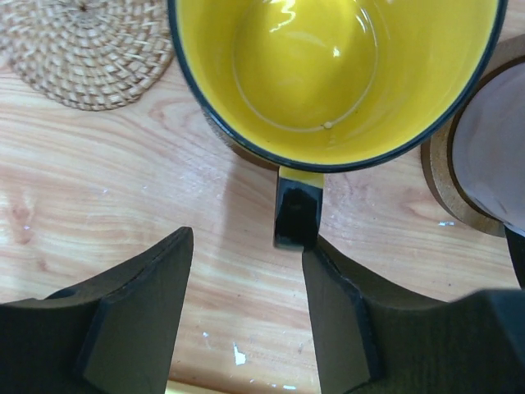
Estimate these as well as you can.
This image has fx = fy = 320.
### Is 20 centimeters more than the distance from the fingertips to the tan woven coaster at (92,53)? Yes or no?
yes

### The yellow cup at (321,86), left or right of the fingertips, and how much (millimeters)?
right by 39

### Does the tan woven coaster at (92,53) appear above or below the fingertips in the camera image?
above

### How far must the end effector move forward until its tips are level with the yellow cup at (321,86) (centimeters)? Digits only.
7.1

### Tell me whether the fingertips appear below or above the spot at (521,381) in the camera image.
above

